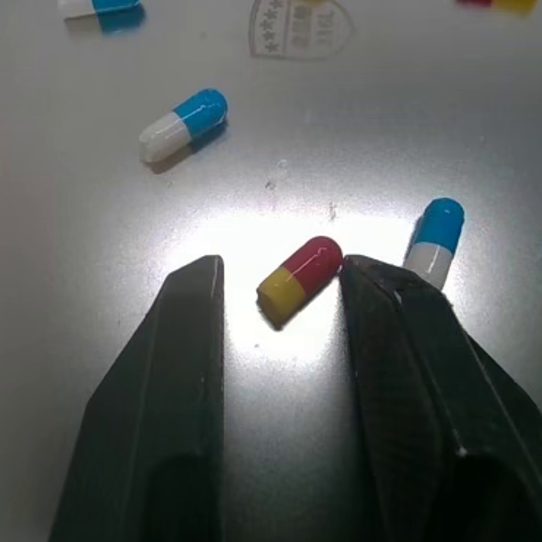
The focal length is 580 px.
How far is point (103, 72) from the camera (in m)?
0.125
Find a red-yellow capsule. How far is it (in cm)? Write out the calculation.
Position in the image: (299, 279)
Edges: (262, 312), (337, 244)
Apparent size = √((337 - 262)² + (312 - 244)²) = 101 px
Physical size ≈ 1.8 cm
Distance = focal length · physical size / apparent size = 580 · 1.8 / 101 = 10.3 cm
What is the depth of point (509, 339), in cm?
9.8
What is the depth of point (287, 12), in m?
0.131
